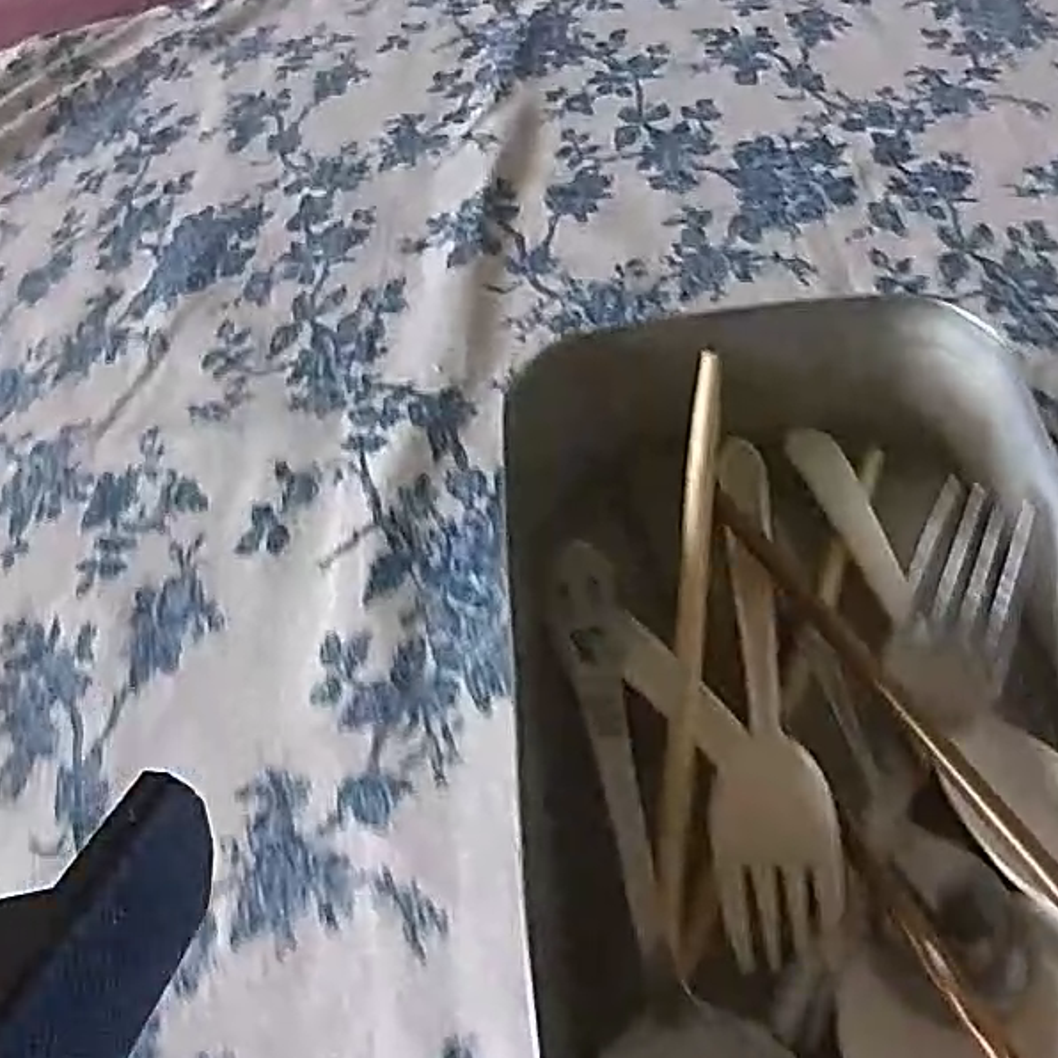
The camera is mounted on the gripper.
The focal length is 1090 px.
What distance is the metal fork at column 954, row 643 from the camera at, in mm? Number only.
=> 234
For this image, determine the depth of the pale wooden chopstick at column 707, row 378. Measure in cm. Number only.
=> 25.5
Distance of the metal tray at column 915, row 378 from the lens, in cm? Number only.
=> 27.6
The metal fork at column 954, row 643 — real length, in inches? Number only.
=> 2.0
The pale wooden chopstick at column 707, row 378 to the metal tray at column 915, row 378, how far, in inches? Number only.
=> 2.3
